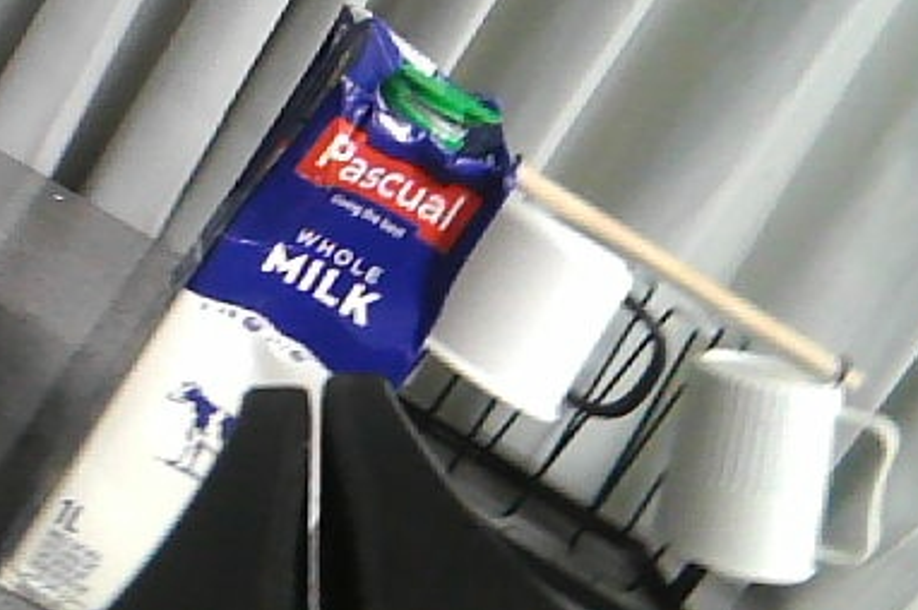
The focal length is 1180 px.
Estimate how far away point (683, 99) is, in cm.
81.0
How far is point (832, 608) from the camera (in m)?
0.862
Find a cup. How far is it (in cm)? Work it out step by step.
Location: (753, 440)
Edge pixels: (755, 579), (798, 370)
Span in the image = √((798 - 755)² + (579 - 370)²) = 213 px
Real span ≈ 10.7 cm
Distance from the camera = focal length · real span / span in the image = 1180 · 10.7 / 213 = 59.3 cm
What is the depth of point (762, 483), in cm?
59.2
